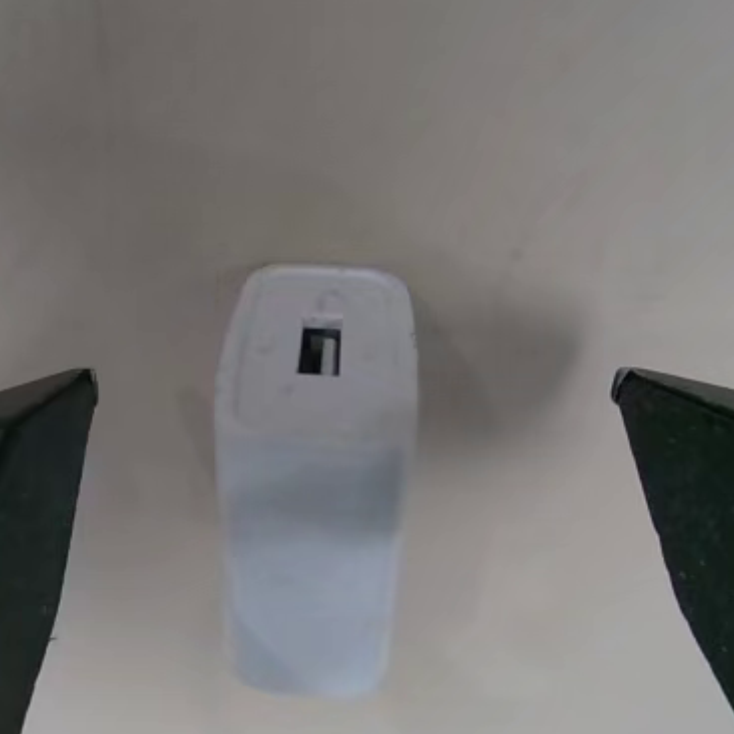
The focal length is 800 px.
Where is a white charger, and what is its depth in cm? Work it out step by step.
Position in the image: (315, 492)
Opposite edges: (215, 480), (406, 480)
Size in the image = 406 - 215 = 191 px
Actual size ≈ 2.2 cm
Depth = focal length × actual size / size in the image = 800 × 2.2 / 191 = 9.2 cm
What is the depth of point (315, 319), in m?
0.092
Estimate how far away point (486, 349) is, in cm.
10.9
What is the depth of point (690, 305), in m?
0.104
